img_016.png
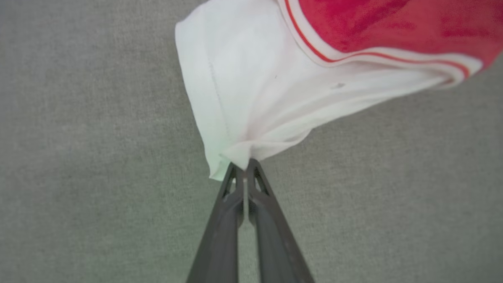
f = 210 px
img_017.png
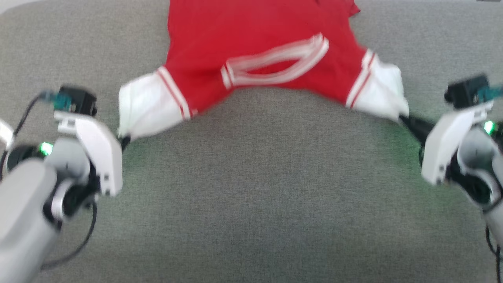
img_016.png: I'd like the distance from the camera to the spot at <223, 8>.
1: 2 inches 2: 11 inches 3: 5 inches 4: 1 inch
3
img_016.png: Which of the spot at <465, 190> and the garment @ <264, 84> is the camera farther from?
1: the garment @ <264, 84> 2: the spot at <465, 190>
2
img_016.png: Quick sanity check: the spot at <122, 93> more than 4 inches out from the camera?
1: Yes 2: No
1
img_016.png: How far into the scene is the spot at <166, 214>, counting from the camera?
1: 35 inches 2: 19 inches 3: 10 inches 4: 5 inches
4
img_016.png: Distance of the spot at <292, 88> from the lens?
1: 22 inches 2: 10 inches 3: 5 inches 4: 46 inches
3
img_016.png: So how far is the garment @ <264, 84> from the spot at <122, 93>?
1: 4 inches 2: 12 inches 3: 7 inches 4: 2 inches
1
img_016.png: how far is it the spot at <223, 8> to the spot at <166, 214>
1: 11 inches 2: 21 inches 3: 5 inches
3
